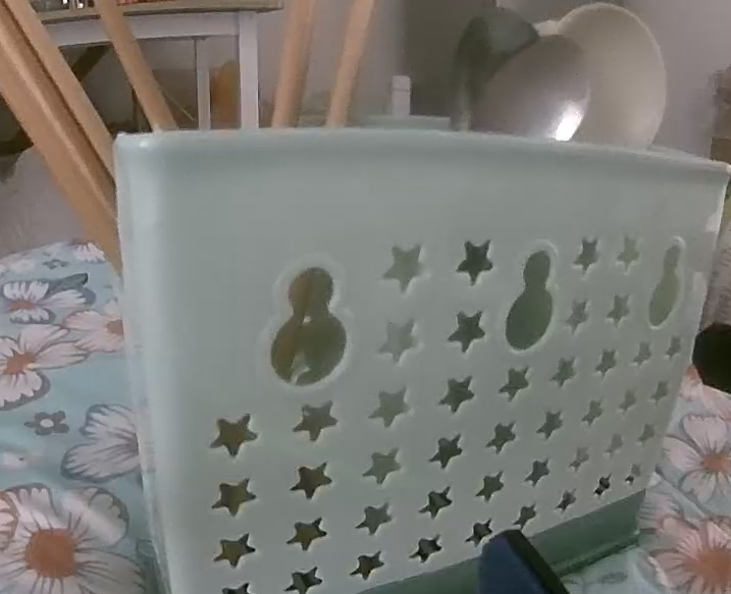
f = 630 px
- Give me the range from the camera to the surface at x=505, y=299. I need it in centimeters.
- The depth is 15.9cm.
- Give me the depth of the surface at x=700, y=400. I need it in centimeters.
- 32.4cm or so.
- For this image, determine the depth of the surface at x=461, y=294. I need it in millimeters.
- 151mm.
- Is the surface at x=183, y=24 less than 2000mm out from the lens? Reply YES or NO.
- YES
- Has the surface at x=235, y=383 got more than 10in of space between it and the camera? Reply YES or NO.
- NO
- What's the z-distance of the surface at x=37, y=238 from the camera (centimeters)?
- About 131.7cm from the camera.
